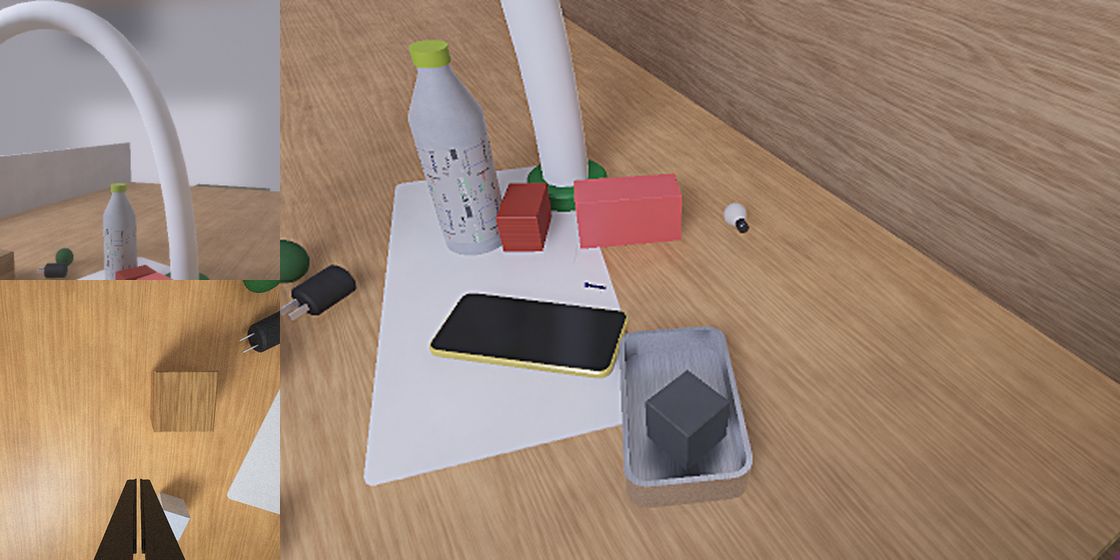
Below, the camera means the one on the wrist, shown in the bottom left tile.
in-plane offset from the tool axis to the charger ... Right 13 cm, up 10 cm
in-plane offset from the tool axis to the cube at (183, 400) ... Right 4 cm, up 3 cm
approach-axis distance from fingertips to the charger ... 11 cm
the cube at (183, 400) along-axis offset from the jaw tips ... 8 cm
